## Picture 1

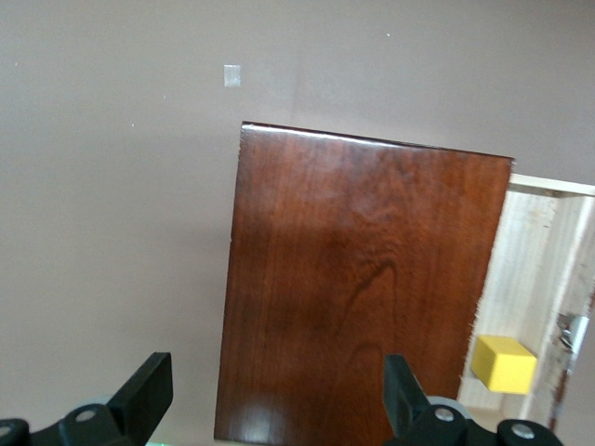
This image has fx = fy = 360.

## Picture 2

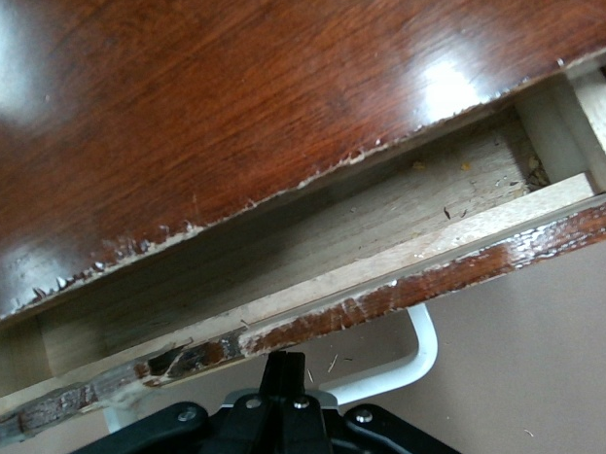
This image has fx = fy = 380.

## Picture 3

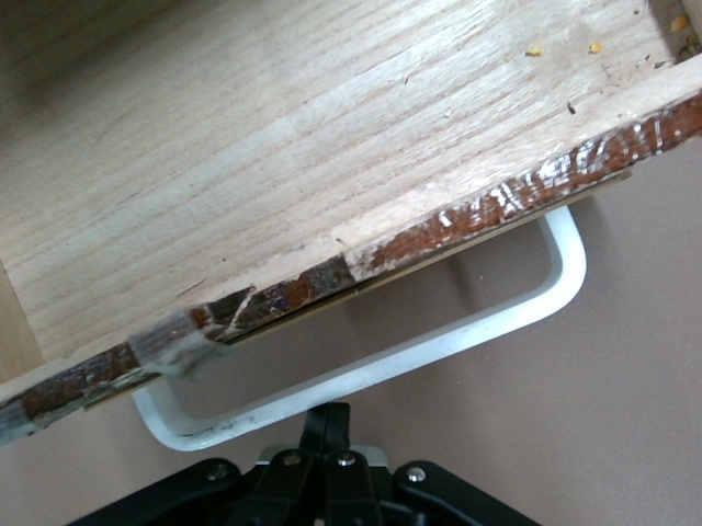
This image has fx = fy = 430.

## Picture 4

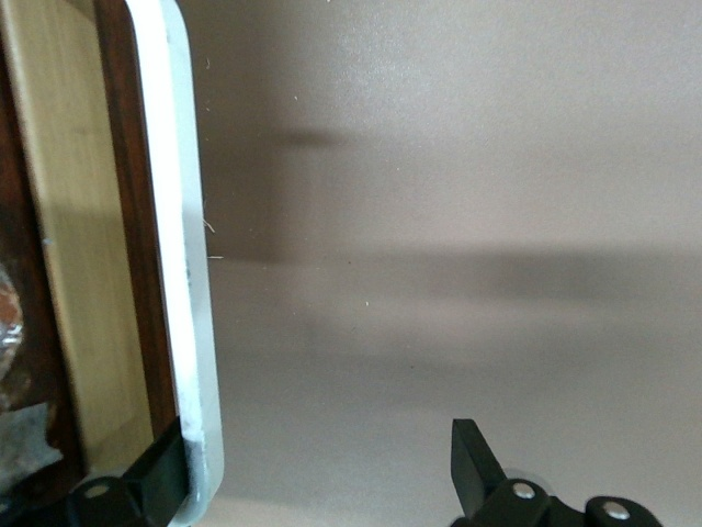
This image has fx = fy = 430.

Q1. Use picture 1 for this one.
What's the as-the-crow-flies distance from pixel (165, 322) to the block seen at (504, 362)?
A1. 496 millimetres.

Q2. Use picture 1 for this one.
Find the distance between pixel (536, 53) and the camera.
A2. 508 millimetres.

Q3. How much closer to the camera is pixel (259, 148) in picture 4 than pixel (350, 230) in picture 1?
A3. 89 millimetres.

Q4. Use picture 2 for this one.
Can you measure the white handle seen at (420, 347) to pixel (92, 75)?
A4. 252 millimetres.

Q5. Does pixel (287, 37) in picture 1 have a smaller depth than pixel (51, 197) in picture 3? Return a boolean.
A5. False

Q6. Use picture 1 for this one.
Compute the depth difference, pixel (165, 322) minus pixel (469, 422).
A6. 491 millimetres.

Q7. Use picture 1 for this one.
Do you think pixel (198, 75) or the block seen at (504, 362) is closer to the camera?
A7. The block seen at (504, 362).

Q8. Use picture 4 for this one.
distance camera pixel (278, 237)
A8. 269 millimetres.

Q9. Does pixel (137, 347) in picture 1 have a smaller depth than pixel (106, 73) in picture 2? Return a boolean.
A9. False

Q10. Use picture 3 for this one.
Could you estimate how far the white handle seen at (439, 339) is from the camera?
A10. 157 millimetres.

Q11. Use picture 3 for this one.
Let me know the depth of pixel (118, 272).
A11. 198 millimetres.

